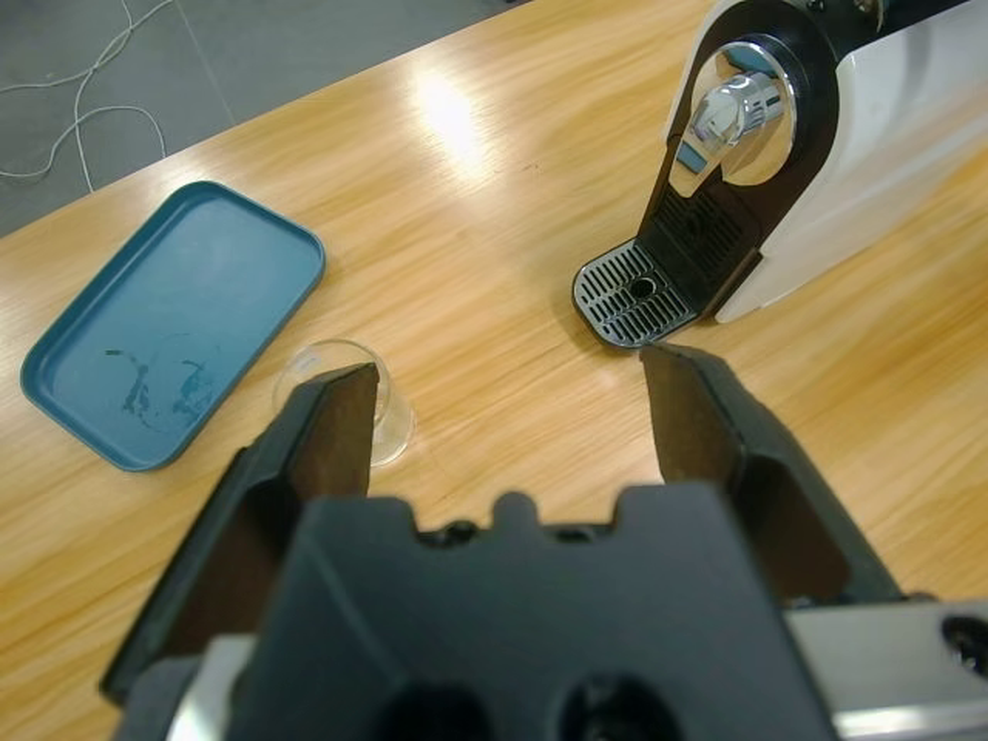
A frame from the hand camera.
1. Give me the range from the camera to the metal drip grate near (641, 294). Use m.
~0.360 m
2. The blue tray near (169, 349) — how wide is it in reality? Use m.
~0.243 m
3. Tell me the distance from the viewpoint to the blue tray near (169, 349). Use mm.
~380 mm
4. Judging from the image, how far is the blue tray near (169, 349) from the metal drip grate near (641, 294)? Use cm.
~38.9 cm
